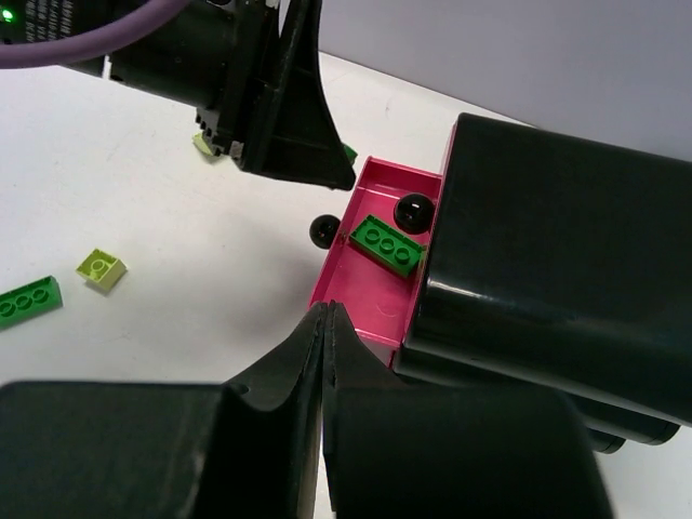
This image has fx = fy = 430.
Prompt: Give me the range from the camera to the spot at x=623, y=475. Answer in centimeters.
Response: 36.1 centimeters.

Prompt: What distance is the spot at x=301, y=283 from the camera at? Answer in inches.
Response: 17.7 inches.

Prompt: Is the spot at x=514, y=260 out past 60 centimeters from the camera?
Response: Nope.

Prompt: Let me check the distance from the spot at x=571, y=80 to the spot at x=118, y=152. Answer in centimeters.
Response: 57.2 centimeters.

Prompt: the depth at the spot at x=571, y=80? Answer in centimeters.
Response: 51.0 centimeters.

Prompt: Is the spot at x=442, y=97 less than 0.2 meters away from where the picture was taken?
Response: Nope.

